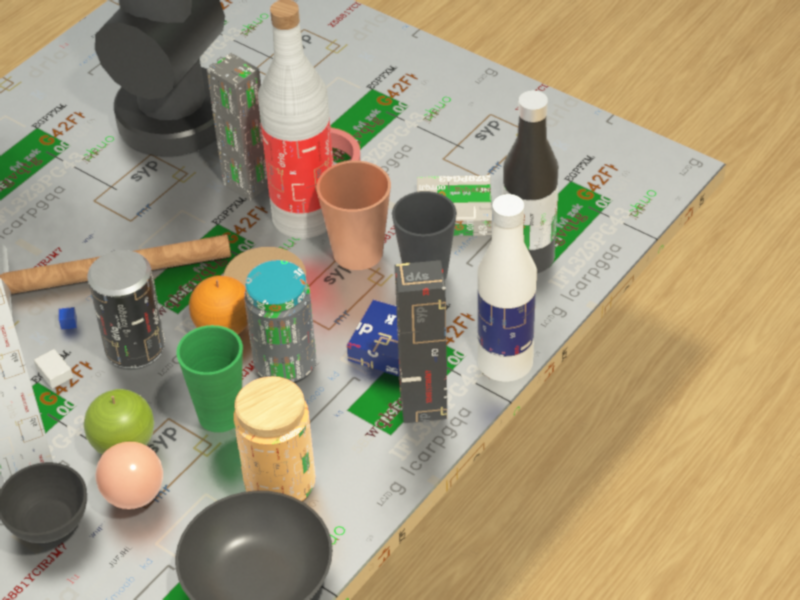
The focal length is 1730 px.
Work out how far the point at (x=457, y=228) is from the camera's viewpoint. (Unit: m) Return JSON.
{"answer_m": 1.99}
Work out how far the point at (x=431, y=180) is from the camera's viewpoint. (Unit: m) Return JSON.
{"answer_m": 2.03}
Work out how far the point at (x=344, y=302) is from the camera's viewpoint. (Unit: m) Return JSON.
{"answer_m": 1.93}
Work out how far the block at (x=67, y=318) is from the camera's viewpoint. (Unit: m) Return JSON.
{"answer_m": 1.90}
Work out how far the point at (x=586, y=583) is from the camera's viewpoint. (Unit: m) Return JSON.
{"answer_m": 2.65}
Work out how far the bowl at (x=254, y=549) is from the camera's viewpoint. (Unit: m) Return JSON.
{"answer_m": 1.70}
